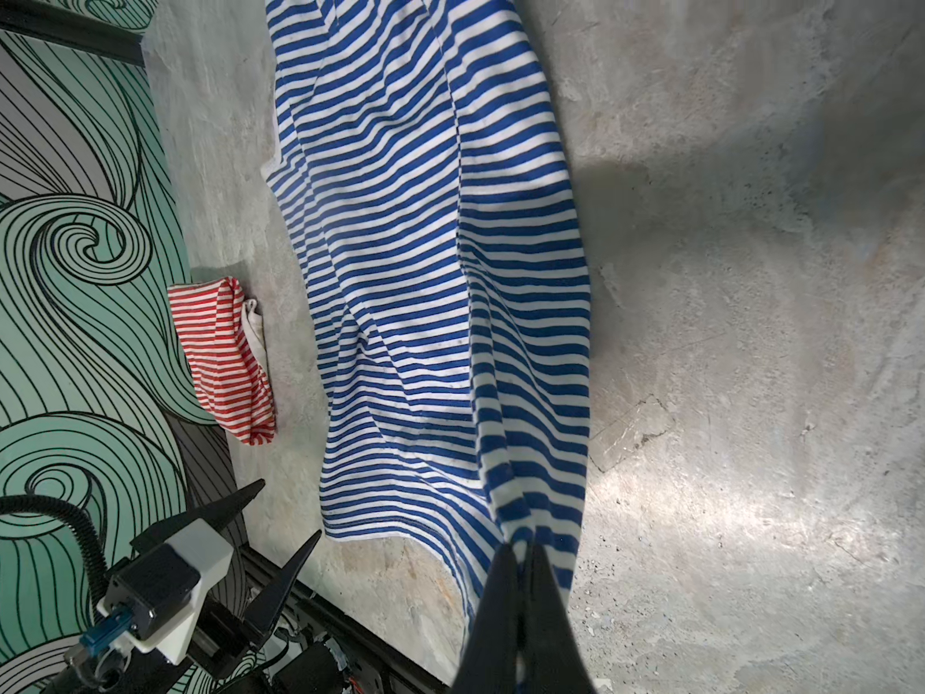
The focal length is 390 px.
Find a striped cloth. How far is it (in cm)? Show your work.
Pixel: (228, 374)
Endpoints: (201, 284), (249, 444)
Apparent size = sqrt((249 - 201)**2 + (444 - 284)**2) = 167 px
Real size ~ 19.4 cm
Distance = focal length * real size / apparent size = 390 * 19.4 / 167 = 45.3 cm
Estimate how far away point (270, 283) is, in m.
0.432
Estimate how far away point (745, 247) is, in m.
0.164
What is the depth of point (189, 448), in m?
0.618
